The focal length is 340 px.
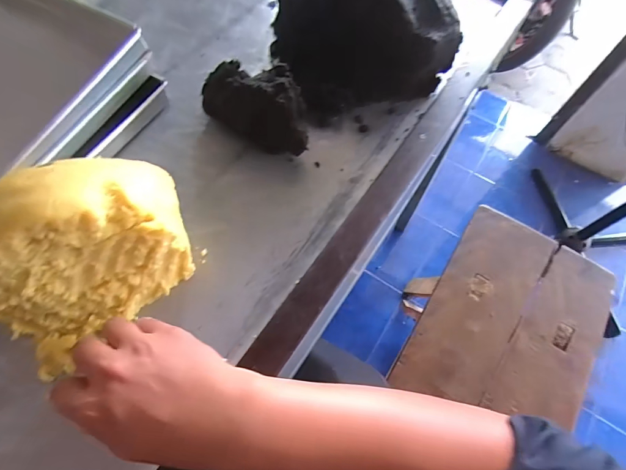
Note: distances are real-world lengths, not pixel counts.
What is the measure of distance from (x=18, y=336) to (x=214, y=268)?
17.8 centimetres

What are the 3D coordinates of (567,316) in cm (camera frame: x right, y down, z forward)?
(44.3, 14.1, 59.7)

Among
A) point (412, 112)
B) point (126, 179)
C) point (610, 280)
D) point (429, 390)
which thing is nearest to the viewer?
point (126, 179)

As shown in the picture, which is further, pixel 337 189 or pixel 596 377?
pixel 596 377

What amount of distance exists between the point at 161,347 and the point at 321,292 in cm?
15.0

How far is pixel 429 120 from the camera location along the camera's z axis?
0.45 m

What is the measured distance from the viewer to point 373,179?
16.14 inches

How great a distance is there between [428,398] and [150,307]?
26.9cm

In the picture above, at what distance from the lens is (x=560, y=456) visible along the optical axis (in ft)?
0.75

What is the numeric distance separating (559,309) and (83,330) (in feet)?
2.33

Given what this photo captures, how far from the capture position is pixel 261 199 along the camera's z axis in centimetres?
40.1

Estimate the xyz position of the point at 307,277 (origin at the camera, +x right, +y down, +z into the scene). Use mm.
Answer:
(-5, 43, 348)

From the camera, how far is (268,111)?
0.40m

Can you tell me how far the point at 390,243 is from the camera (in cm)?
122.1

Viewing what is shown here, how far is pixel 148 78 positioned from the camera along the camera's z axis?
0.43 metres

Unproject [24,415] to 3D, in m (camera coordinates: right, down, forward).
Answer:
(-0.246, 0.153, 0.291)

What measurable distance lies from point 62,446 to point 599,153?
5.548 feet

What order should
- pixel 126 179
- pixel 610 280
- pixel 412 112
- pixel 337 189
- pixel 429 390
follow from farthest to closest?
1. pixel 610 280
2. pixel 429 390
3. pixel 412 112
4. pixel 337 189
5. pixel 126 179

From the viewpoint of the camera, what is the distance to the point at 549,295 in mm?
611

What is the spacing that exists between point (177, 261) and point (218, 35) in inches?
14.86

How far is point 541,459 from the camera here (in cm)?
23.0

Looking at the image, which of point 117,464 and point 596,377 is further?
point 596,377

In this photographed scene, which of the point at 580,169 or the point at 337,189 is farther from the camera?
the point at 580,169
